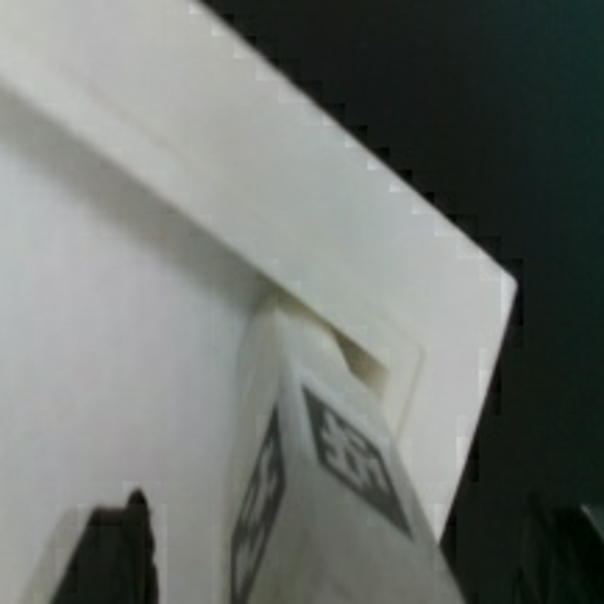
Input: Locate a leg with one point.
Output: column 324, row 452
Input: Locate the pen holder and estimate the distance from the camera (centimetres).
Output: I can't spot any pen holder.
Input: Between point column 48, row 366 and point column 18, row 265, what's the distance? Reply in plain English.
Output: The Euclidean distance from point column 48, row 366 to point column 18, row 265 measures 1.9 centimetres.
